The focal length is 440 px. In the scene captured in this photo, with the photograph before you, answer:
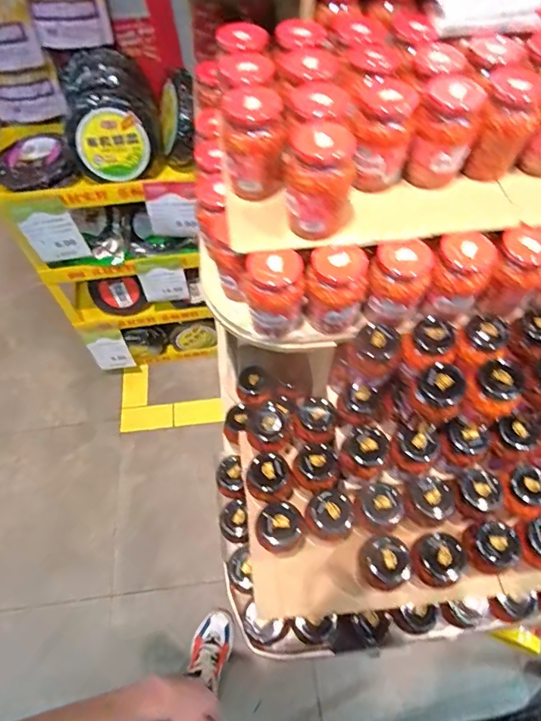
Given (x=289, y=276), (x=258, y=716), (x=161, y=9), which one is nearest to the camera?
(x=289, y=276)

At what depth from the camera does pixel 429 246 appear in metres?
0.579

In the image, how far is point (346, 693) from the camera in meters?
1.232

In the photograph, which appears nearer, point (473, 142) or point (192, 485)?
point (473, 142)

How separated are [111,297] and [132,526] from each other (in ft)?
2.587

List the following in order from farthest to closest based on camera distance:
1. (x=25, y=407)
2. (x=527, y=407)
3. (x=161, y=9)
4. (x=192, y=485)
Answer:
(x=25, y=407), (x=192, y=485), (x=161, y=9), (x=527, y=407)

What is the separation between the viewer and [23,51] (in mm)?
1013

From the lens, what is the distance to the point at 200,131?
72.8cm

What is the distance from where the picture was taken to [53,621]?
138.3 centimetres

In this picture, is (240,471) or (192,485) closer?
(240,471)

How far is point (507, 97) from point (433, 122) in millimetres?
91

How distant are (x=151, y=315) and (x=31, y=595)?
3.229ft

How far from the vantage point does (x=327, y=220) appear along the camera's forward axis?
1.851 feet

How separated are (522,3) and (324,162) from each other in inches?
15.98

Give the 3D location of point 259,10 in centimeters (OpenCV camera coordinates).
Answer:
(-2.1, -67.5, 85.6)

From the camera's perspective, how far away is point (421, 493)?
2.108 ft

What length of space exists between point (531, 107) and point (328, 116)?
256 mm

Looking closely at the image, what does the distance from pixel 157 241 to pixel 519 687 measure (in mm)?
1652

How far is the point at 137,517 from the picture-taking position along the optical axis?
1541 millimetres

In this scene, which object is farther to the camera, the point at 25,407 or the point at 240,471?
the point at 25,407

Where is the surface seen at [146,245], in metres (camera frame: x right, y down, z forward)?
(-0.381, -0.353, 1.369)

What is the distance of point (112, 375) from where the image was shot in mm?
1801

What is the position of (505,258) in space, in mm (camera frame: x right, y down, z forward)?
(311, -135, 588)
